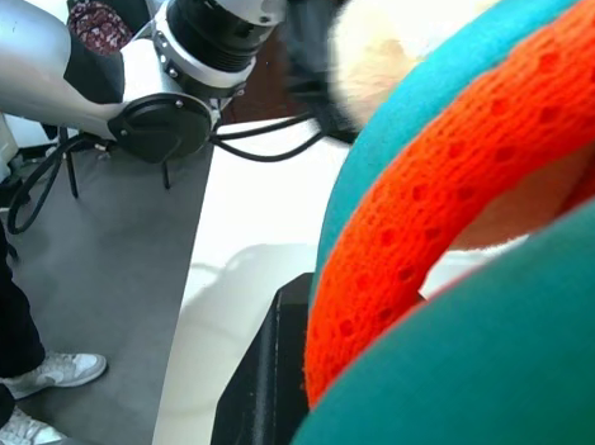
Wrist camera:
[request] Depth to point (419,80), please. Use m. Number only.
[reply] 0.061
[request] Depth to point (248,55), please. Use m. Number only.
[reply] 0.300
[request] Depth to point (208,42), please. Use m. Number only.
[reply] 0.288
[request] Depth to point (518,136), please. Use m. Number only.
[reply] 0.055
